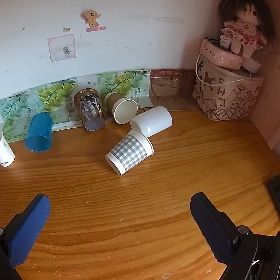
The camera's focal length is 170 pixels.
[request] Which one is more distant from the lens: the doll near (243, 31) or point (72, 237)?
A) the doll near (243, 31)
B) point (72, 237)
[reply] A
[request] Could you estimate how far the printed cup near (91, 110) is from the camera?
A) 75.8 cm
B) 141.0 cm
C) 40.7 cm
[reply] C
[request] From the brown cup near (121, 108), how far is the blue plastic cup near (39, 132)?
A) 11.2 cm
B) 22.2 cm
C) 43.9 cm
D) 86.8 cm
[reply] B
[request] Check if the checked cup near (129, 154) is closer to camera than the brown cup near (121, 108).
A) No
B) Yes
[reply] B
[request] Find the depth of the blue plastic cup near (39, 132).
A) 19.8 cm
B) 5.9 cm
C) 10.8 cm
D) 36.0 cm
[reply] D
